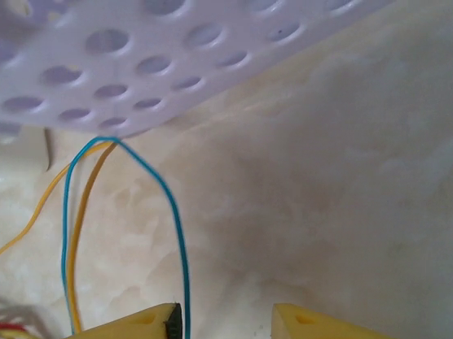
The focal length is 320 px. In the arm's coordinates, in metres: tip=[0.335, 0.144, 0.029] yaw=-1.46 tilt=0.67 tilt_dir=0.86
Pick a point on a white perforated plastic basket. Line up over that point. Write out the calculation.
White perforated plastic basket: pixel (116, 67)
Where the gripper would land: (250, 302)
Offset right in the picture ≈ -0.015 m
Offset up in the picture ≈ 0.066 m
Picture right, in the arm's axes = (cos(yaw), sin(yaw)) = (cos(-1.46), sin(-1.46)) = (0.111, -0.994)
Picture up, in the arm's axes = (-sin(yaw), cos(yaw)) = (0.994, 0.111)
Move = offset right × picture right + offset up × picture up = -0.015 × (0.111, -0.994) + 0.066 × (0.994, 0.111) = (0.064, 0.022) m
Goal = tip + move = (0.335, 0.144) + (0.064, 0.022) = (0.399, 0.166) m
Distance to move = √(0.064² + 0.022²) = 0.068 m
Already lined up (within 0.02 m)? 0.068 ≥ 0.02, so no
